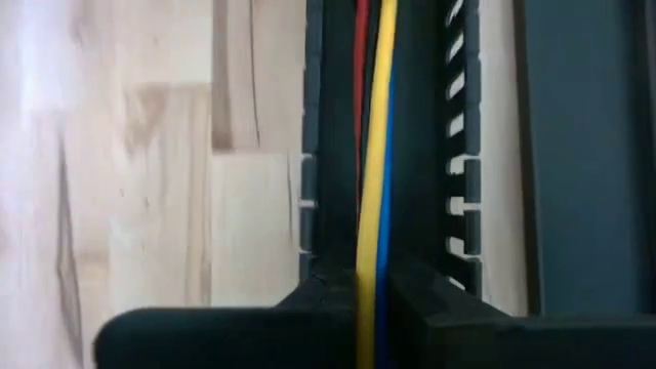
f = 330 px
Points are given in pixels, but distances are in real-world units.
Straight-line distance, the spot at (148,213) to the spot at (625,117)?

21 centimetres.

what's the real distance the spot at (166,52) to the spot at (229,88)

3 centimetres.

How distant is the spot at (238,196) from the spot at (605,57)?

16 centimetres.

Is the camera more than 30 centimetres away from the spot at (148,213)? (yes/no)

No.

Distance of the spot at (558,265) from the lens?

13 centimetres.

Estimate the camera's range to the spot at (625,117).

14 centimetres.

